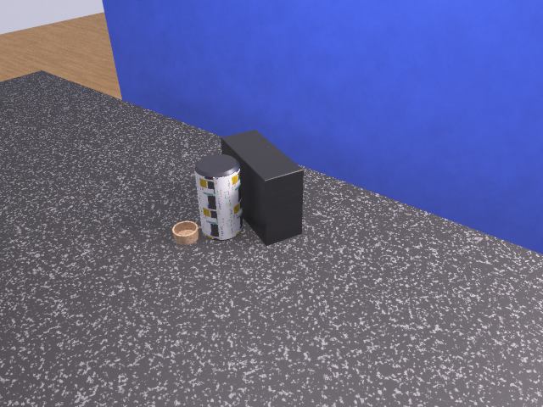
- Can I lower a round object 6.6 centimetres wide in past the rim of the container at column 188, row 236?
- No
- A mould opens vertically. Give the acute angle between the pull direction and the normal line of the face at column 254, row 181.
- 90°
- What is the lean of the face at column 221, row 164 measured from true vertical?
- 90°
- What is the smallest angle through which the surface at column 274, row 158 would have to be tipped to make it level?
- 0°
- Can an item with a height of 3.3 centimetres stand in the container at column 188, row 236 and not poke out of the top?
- No
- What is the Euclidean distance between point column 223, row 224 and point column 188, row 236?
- 5.7 centimetres
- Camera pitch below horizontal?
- 34°
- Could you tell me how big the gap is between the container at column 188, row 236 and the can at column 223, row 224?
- 0.6 centimetres
